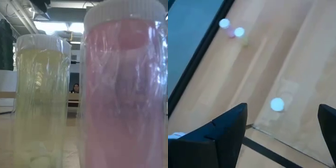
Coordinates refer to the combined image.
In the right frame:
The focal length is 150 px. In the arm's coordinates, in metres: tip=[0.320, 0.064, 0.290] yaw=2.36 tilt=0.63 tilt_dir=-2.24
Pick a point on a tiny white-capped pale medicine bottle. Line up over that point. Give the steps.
Tiny white-capped pale medicine bottle: pixel (277, 104)
Spot straight below the gripper: (283, 122)
Error right in the picture ≈ -0.011 m
Error up in the picture ≈ 0.034 m
Picture right, in the arm's axes = (cos(yaw), sin(yaw)) = (cos(2.36), sin(2.36)) = (-0.710, 0.704)
Picture up, in the arm's axes = (-sin(yaw), cos(yaw)) = (-0.704, -0.710)
Move = error right × picture right + error up × picture up = -0.011 × (-0.710, 0.704) + 0.034 × (-0.704, -0.710) = (-0.016, -0.032) m
Goal = tip + move = (0.320, 0.064) + (-0.016, -0.032) = (0.304, 0.032) m
Distance to move = √((-0.016)² + (-0.032)²) = 0.036 m
Already lined up (within 0.02 m)? 0.036 ≥ 0.02, so no
